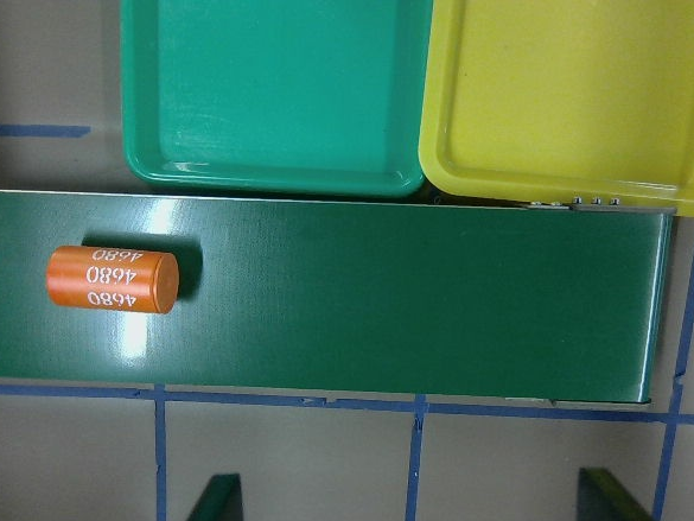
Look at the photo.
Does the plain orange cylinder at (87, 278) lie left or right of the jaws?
Left.
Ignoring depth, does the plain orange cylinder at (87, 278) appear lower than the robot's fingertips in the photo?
No.
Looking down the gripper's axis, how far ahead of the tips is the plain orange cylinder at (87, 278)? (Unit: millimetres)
244 mm.
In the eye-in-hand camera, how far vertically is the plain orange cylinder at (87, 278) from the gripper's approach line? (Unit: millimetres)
Up: 36 mm.
